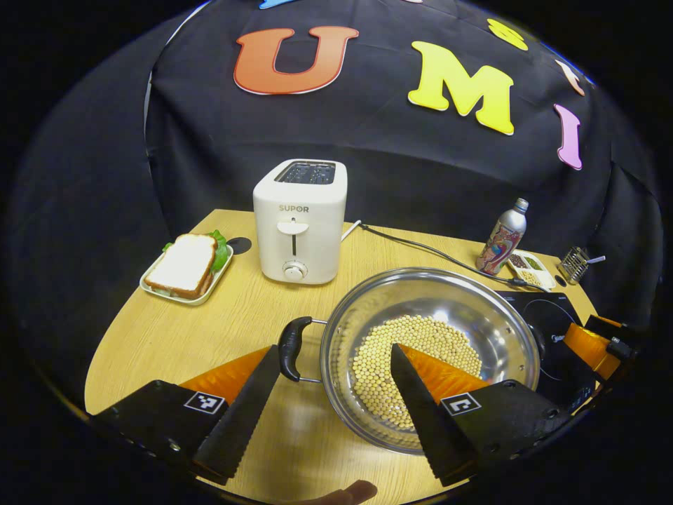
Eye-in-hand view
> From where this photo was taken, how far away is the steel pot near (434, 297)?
approx. 27.3 centimeters
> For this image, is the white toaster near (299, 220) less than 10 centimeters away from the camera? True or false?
false
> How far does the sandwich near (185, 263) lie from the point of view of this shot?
approx. 28.0 centimeters
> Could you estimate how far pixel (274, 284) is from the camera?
approx. 32.2 centimeters
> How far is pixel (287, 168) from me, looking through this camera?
approx. 34.1 centimeters
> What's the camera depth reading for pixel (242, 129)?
approx. 42.7 centimeters
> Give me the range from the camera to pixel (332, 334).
approx. 18.7 centimeters
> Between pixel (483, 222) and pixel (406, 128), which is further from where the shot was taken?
pixel (483, 222)
